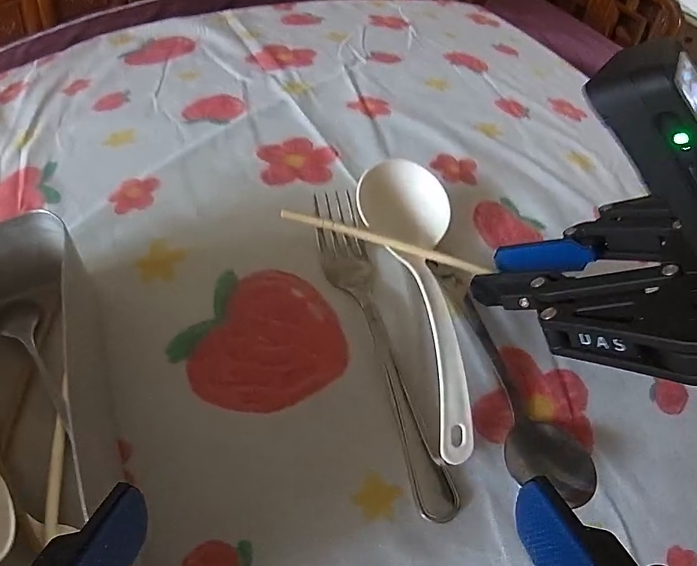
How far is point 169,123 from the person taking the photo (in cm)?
32.9

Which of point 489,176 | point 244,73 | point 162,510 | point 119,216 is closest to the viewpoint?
point 162,510

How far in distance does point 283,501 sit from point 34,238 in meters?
0.176

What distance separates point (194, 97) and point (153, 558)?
0.344 m

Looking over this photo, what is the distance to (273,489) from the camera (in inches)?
6.82

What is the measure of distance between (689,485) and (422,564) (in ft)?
0.538

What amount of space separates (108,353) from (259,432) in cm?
8.7

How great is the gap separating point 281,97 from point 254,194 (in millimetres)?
129

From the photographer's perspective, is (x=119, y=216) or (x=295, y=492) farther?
(x=119, y=216)

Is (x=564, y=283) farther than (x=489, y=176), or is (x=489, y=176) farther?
(x=489, y=176)

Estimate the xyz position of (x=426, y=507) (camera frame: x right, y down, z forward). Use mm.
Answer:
(33, 92, 173)

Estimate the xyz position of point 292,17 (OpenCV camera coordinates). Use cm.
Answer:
(-6.3, -32.8, 49.5)

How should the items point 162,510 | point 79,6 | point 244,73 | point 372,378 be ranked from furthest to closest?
point 79,6
point 244,73
point 372,378
point 162,510

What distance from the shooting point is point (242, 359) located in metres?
0.209

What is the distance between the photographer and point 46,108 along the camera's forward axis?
34.9cm

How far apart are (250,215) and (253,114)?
11.9cm

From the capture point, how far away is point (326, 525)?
0.166 meters

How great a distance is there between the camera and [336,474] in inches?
7.08

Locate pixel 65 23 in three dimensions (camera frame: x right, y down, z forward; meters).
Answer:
(-0.640, -0.644, 0.810)

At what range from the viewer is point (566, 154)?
0.361 m

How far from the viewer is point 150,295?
0.745ft

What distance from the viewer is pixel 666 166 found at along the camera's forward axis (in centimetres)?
11.1

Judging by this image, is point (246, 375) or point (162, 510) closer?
point (162, 510)
